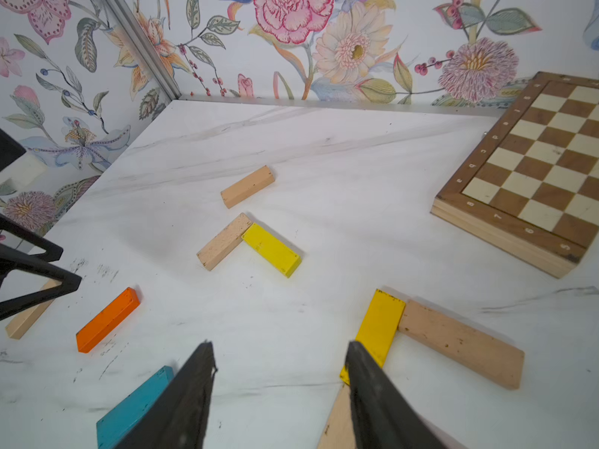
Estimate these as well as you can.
Is the beige block seen at (459, 344) farther from the camera than the spot at pixel (116, 391)?
Answer:
No.
please estimate depth for the spot at pixel (560, 152)
Measure in cm. Spell it out.
Answer:
Twenty-nine centimetres.
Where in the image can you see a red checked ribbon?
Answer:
Not in frame.
